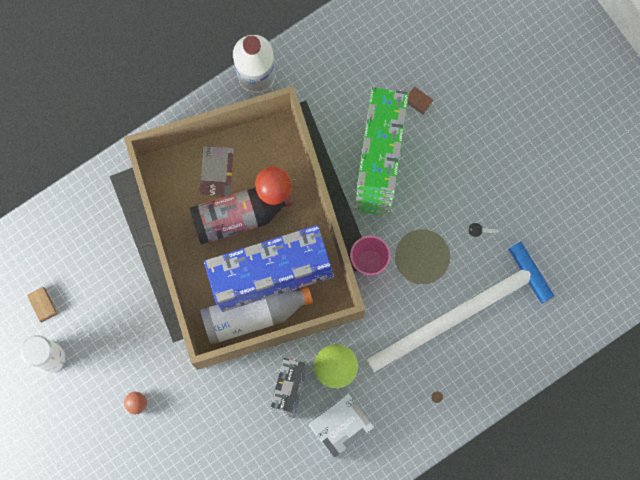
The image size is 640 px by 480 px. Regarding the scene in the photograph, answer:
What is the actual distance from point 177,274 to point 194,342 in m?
0.13

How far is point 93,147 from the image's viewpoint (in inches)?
147.39

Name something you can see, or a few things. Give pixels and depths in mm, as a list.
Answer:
- cup (370,255): 2740 mm

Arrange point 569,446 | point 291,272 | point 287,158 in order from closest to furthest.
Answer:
point 291,272
point 287,158
point 569,446

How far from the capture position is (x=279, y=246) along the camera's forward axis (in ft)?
8.60

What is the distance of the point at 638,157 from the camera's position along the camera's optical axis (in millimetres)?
2772

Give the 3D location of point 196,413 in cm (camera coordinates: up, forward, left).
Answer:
(-29.7, 270.3, 21.1)

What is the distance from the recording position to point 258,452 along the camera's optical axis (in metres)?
2.69

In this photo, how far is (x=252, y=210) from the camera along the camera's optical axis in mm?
2690

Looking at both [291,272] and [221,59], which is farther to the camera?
[221,59]

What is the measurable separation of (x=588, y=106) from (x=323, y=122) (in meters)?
0.47

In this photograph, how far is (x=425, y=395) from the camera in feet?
8.88

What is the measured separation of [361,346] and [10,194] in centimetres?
131.9

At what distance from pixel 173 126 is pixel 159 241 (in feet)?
0.65

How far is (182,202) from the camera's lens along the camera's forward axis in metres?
2.76

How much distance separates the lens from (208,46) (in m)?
3.78

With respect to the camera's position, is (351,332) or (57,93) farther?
(57,93)

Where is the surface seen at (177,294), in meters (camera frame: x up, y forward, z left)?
(-0.091, 2.633, 0.237)
